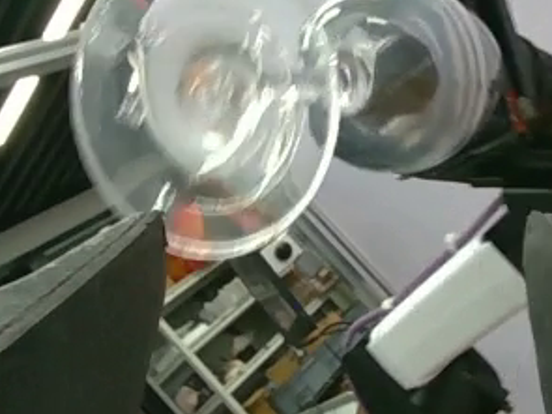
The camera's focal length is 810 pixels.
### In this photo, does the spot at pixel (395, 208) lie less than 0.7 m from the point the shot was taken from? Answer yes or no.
no

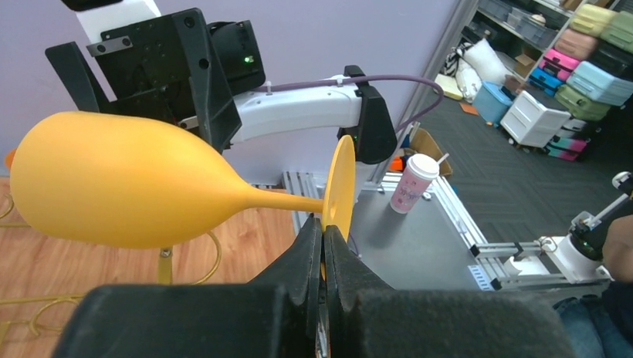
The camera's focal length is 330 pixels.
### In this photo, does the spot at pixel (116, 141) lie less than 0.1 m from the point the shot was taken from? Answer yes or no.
no

